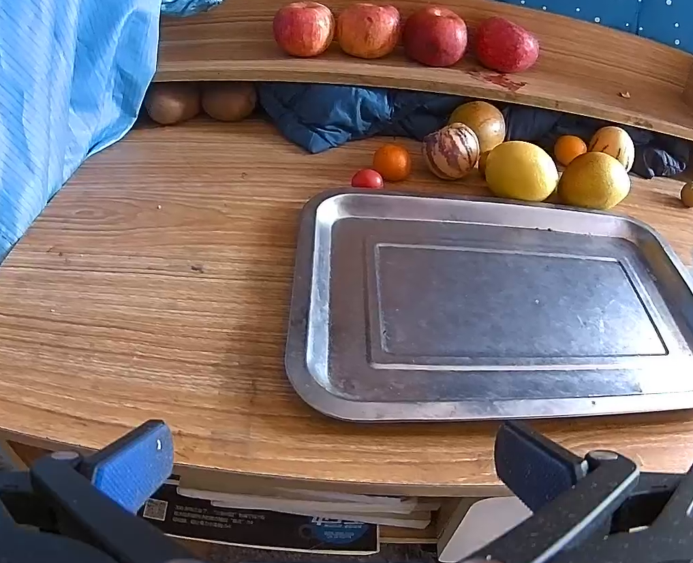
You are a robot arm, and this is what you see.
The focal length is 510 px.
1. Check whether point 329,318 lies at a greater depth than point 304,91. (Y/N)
N.
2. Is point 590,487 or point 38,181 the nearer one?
Point 590,487.
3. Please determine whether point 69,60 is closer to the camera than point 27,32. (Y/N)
N.
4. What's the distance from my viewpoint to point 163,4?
About 442 mm.
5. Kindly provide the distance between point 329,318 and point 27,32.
About 328 mm.
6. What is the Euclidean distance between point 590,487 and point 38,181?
About 424 mm.
